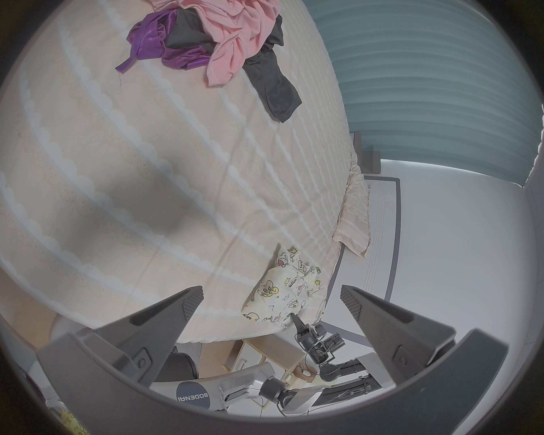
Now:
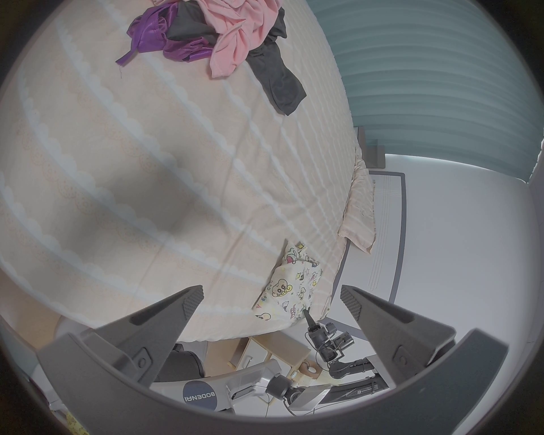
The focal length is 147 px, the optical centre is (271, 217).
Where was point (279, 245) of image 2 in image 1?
[271, 249]
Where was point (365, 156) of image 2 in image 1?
[361, 161]
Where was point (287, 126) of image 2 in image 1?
[282, 133]
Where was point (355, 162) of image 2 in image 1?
[350, 168]
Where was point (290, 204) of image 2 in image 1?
[284, 209]
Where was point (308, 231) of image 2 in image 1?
[302, 235]
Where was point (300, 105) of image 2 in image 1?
[295, 112]
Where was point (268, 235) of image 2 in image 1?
[261, 239]
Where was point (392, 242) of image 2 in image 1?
[386, 247]
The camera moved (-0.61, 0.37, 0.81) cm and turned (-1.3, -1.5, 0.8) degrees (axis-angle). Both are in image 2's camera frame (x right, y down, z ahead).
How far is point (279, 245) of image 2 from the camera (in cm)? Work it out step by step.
Match in image 1: (271, 249)
Lens distortion: small
Corrected for the turn = (271, 249) rotated by (1.3, 1.5, -0.8) degrees = (275, 246)
Disparity in x = 275 − 279 = -4 px, too small to triangulate
Depth by eye ≈ 35.5 cm
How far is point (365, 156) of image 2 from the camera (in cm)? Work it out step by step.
Match in image 1: (361, 161)
Lens distortion: too large to triangulate
Depth by eye ≈ 137.2 cm
